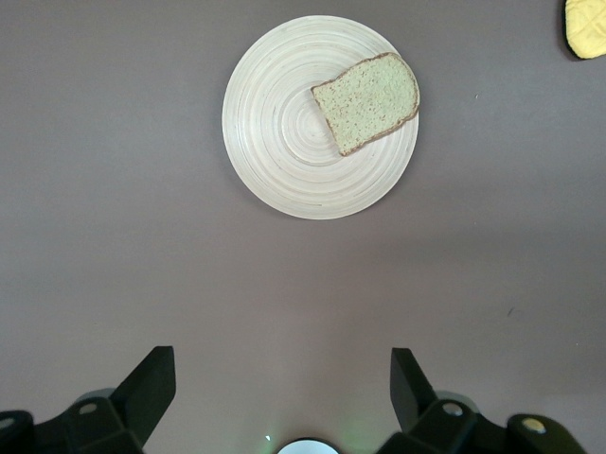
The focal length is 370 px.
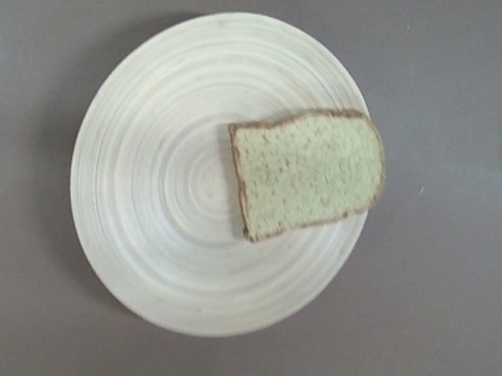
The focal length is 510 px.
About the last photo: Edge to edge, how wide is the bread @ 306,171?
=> ~5.7 inches
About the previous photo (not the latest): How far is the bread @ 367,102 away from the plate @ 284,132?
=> ~5.5 inches
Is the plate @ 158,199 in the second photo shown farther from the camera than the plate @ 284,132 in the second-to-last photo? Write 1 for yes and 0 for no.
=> 0
